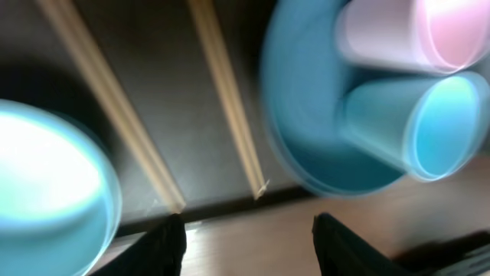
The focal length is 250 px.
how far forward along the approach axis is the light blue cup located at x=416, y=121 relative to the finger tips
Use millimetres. 78
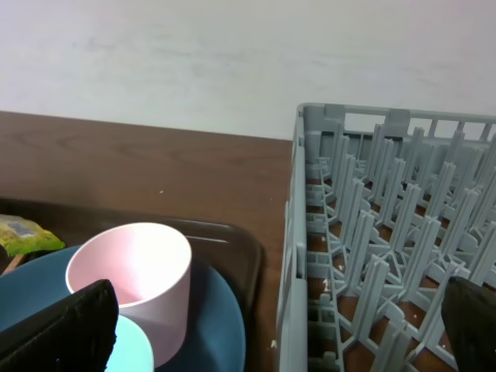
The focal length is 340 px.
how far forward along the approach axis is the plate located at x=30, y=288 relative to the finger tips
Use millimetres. 122
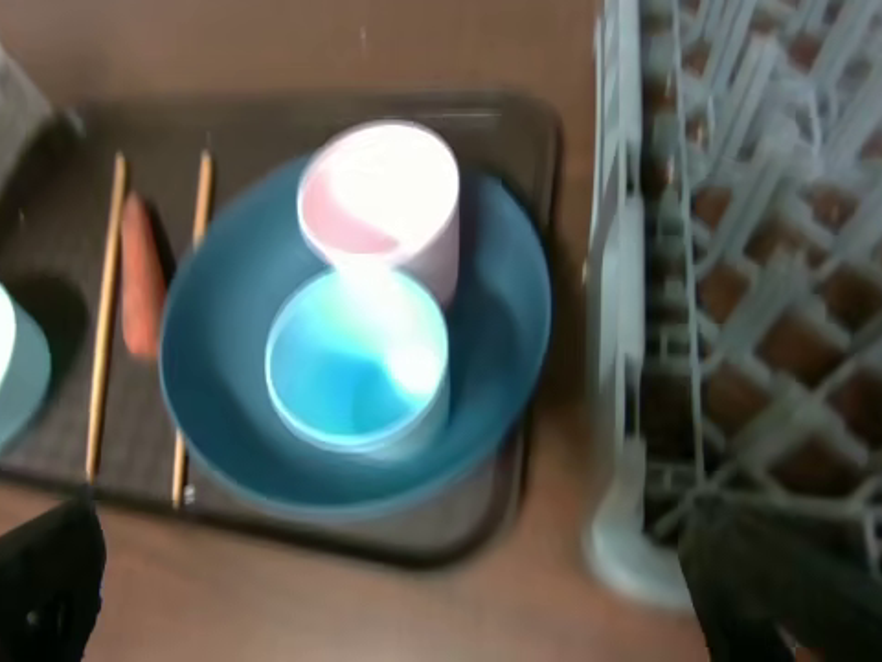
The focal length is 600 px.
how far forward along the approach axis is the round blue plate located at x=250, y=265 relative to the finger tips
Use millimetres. 261
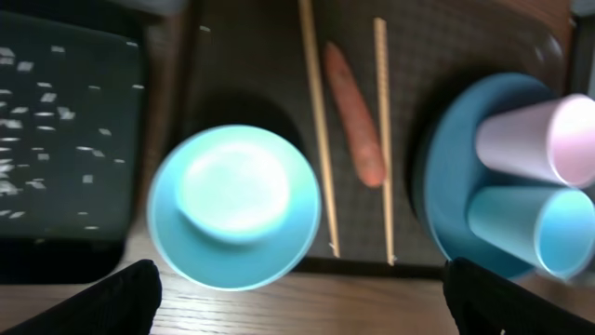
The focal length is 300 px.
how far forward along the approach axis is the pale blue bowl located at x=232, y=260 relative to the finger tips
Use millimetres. 112
